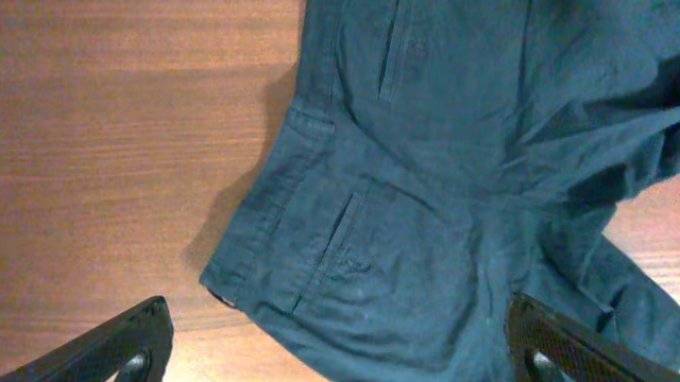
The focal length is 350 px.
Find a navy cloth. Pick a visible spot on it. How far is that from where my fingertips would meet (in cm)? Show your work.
Where the fingertips would meet: pixel (337, 313), depth ≈ 9.5 cm
Navy cloth: pixel (482, 121), depth ≈ 37.9 cm
Ahead = object depth - fingertip depth = 37.9 - 9.5 = 28.4 cm
Right of the fingertips ≈ 15.7 cm
Down from the fingertips ≈ -11.1 cm
Total distance = √(ahead² + right² + down²) = √(28.4² + 15.7² + (-11.1)²) = 34.3 cm
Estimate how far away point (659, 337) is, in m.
0.363
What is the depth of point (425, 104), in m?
0.376
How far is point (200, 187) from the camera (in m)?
0.356
